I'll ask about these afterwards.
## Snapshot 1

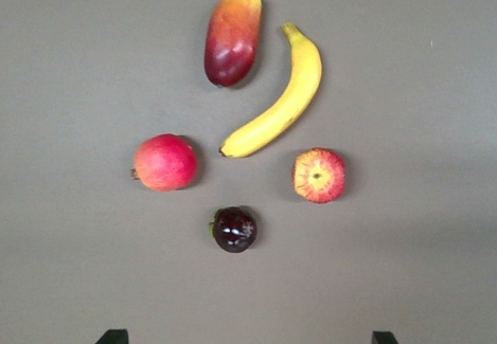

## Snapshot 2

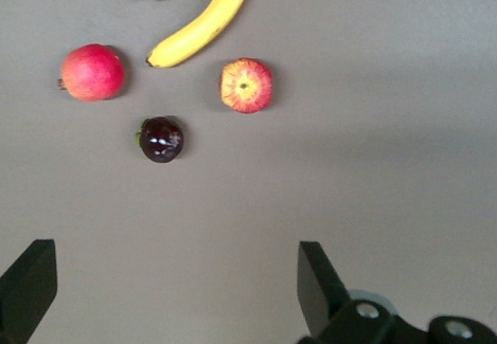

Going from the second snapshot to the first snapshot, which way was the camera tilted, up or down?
Up
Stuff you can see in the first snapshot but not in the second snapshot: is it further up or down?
Up
